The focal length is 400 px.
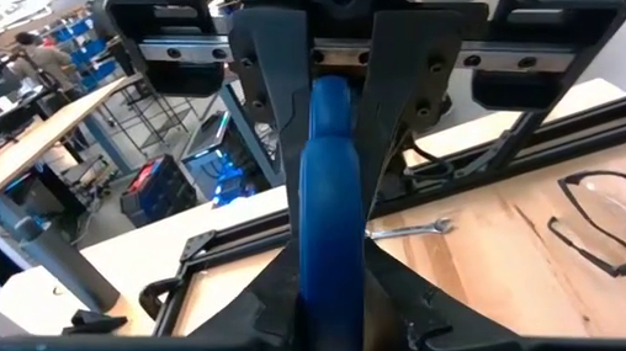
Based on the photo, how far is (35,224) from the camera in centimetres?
75.2

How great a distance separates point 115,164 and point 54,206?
2.202 ft

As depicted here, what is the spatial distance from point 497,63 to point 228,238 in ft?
1.966

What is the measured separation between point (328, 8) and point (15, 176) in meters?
2.826

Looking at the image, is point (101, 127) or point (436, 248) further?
point (101, 127)

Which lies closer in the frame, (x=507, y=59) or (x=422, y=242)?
(x=507, y=59)

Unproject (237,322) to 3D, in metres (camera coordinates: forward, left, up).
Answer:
(0.061, 0.012, -0.023)

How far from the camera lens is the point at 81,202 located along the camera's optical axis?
338.4cm

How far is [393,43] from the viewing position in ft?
0.427

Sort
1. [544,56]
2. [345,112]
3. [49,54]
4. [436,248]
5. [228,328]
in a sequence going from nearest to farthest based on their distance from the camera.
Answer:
[228,328] < [345,112] < [544,56] < [436,248] < [49,54]

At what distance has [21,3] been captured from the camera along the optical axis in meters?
3.435

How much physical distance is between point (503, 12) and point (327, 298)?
128 mm

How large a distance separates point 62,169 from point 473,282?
4039 mm

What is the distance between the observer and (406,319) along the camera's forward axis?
6.4 cm

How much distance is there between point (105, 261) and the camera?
1.007m

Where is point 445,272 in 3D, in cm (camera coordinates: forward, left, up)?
(46.9, -15.5, -11.4)

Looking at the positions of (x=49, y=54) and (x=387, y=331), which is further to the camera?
(x=49, y=54)

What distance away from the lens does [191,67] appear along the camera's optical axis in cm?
18.6

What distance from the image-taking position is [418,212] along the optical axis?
568 millimetres

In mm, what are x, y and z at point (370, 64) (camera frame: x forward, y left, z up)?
(133, -19, 36)

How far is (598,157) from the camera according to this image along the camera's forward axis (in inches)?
20.33

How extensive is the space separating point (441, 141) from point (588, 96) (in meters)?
0.217

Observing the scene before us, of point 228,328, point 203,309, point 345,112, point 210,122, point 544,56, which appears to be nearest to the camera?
point 228,328
